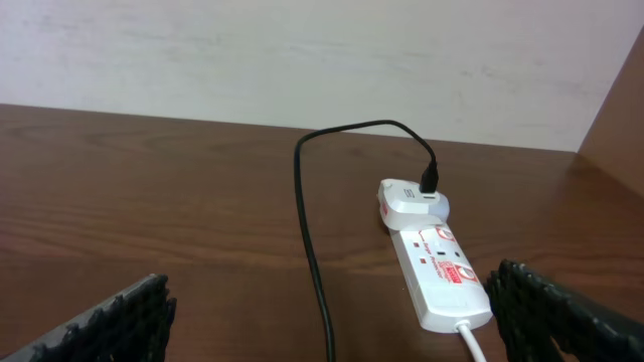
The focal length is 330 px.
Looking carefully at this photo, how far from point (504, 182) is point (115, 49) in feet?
2.191

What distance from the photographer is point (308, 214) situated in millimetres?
388

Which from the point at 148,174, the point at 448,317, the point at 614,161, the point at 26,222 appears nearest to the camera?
the point at 448,317

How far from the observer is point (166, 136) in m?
0.528

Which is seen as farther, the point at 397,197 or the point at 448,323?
the point at 397,197

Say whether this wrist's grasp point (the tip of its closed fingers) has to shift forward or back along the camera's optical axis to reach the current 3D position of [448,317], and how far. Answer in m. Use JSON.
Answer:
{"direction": "forward", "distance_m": 0.163}

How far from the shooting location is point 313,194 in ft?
1.392

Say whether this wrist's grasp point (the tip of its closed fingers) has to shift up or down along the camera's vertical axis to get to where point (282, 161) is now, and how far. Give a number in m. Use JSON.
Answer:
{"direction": "up", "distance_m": 0.062}

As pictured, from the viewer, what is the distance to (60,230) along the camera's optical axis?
32.6 centimetres

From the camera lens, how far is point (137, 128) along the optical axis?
1.780 ft

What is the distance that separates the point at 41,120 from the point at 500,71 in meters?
0.787

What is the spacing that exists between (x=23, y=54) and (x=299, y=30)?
1.510 feet

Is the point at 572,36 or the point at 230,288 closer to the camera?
the point at 230,288

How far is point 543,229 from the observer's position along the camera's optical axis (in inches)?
16.26

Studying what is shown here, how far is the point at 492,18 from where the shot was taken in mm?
530

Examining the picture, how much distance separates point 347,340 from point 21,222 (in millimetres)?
344

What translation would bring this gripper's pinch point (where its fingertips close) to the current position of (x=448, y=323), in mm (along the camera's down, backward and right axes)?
(81, -167, 104)

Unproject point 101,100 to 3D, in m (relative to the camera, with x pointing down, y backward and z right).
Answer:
(-0.142, -0.581, -0.391)

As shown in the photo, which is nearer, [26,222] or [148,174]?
[26,222]

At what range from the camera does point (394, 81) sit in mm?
582

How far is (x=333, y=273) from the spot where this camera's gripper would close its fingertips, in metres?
0.227

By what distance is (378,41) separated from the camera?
0.545 metres

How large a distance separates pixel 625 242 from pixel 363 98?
1.394 ft

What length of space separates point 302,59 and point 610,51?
1.752ft

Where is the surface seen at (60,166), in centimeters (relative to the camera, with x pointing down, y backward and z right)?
(-1.7, -42.4, -33.8)

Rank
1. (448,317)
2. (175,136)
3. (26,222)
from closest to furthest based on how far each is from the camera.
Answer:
1. (448,317)
2. (26,222)
3. (175,136)

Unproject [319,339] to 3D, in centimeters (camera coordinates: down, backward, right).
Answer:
(12.5, -25.5, 0.0)
